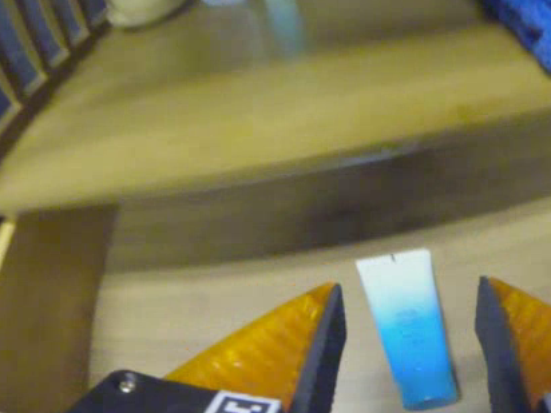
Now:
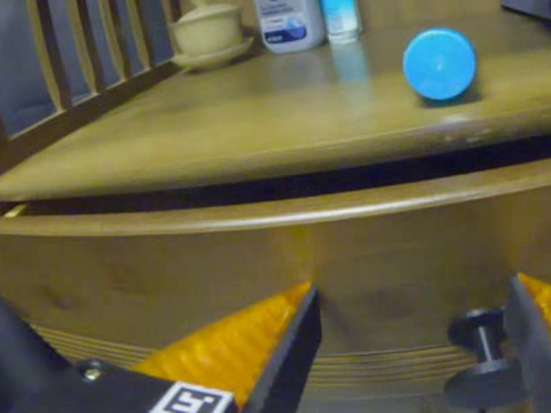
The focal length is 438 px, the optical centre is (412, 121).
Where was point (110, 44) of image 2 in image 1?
[46, 16]
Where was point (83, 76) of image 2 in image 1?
[32, 62]
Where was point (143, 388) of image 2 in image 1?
on the gripper
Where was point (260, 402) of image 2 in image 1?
on the gripper
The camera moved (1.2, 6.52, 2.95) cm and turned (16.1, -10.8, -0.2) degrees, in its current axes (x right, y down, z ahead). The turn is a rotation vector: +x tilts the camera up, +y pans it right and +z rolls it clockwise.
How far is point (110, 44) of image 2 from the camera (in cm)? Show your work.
Match in image 1: (46, 16)
Lens distortion: too large to triangulate
Estimated depth ~ 31.5 cm
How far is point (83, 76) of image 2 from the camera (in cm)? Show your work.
Match in image 1: (32, 62)
Lens distortion: too large to triangulate
Estimated depth ~ 28.0 cm
